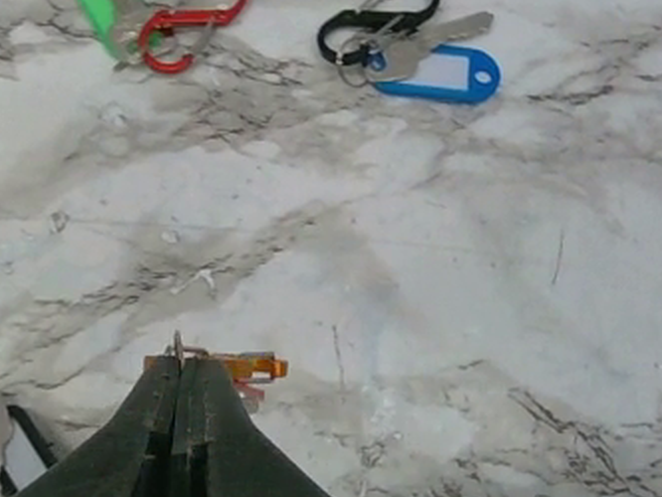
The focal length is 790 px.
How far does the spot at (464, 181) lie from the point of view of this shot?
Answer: 28.9 centimetres
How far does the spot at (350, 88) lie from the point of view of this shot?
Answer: 29.6 centimetres
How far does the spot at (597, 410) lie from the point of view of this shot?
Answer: 27.0 centimetres
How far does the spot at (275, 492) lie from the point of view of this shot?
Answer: 8.2 centimetres
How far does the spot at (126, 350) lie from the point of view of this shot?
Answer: 26.4 centimetres
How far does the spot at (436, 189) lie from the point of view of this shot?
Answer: 28.7 centimetres
